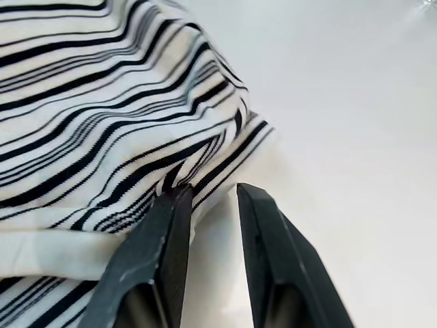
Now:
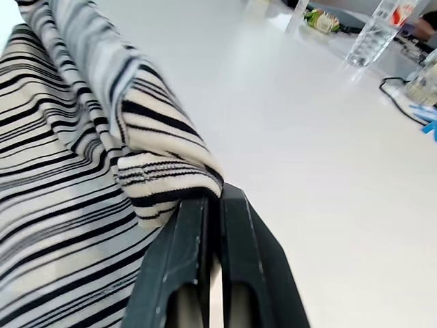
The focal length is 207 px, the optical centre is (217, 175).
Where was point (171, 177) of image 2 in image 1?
moved
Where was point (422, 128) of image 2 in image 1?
out of view
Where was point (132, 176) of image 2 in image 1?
moved
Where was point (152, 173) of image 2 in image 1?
moved
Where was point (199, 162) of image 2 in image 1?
moved
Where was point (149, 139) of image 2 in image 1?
moved
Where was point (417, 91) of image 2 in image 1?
out of view
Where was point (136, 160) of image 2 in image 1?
moved
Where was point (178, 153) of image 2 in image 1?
moved
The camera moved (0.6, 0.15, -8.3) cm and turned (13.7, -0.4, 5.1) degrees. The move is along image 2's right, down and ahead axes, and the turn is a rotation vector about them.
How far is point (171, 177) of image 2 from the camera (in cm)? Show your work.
Same point in image 1: it moved, so can't triangulate
Depth ≈ 7.2 cm
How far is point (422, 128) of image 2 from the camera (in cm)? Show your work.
Same point in image 1: out of view, so can't triangulate
Depth ≈ 42.2 cm
